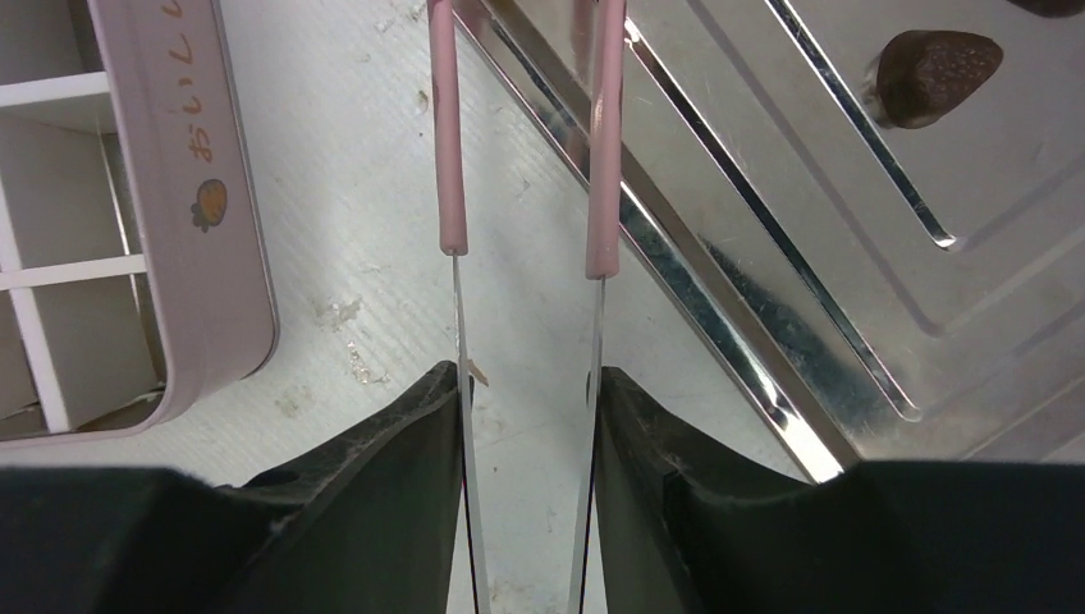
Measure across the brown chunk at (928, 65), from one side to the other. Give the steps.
Actual span ≈ 3.0 cm
Edge pixels: (901, 33), (960, 102)
Span in the image = sqrt((960 - 901)^2 + (102 - 33)^2) = 91 px
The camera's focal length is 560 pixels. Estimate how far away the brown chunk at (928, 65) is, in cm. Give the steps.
Depth = focal length * actual span / span in the image = 560 * 3.0 / 91 = 18.5 cm
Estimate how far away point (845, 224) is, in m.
0.193
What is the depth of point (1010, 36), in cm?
18.3
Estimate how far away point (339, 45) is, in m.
0.186
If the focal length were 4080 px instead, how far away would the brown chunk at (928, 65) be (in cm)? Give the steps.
Depth = focal length * actual span / span in the image = 4080 * 3.0 / 91 = 134.5 cm
